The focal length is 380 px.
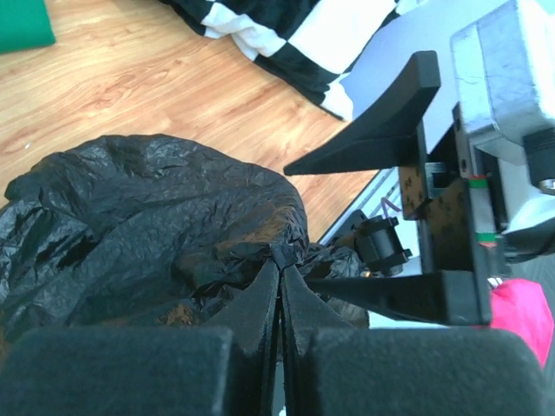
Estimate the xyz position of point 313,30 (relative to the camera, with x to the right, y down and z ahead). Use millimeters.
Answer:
(56, -279, 592)

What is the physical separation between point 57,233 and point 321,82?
53.6 centimetres

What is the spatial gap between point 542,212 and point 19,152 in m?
0.513

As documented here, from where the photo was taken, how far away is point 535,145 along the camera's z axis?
106 millimetres

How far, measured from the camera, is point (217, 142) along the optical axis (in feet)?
1.956

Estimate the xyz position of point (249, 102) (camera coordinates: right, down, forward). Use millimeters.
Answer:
(-48, -182, 654)

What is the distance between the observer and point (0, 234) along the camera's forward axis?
11.00 inches

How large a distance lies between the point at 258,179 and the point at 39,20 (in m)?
0.373

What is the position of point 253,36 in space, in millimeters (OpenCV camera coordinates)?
(-38, -276, 608)

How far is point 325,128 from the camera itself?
73.4cm

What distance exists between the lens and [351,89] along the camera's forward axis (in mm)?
811

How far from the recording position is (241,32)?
0.613 metres

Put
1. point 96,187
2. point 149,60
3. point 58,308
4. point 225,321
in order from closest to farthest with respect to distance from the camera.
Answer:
1. point 225,321
2. point 58,308
3. point 96,187
4. point 149,60

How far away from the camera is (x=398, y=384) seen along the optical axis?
31 millimetres

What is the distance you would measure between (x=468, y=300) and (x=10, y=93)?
0.541m

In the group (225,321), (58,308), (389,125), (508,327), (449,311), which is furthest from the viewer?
(508,327)

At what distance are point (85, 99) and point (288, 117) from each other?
0.336 meters

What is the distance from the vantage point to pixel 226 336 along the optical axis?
0.035 m

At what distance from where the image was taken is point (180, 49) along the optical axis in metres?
0.612

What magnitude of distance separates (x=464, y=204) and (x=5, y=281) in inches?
12.09

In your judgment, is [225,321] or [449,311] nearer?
[225,321]

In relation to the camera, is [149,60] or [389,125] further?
[149,60]

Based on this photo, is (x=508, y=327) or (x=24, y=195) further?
(x=508, y=327)
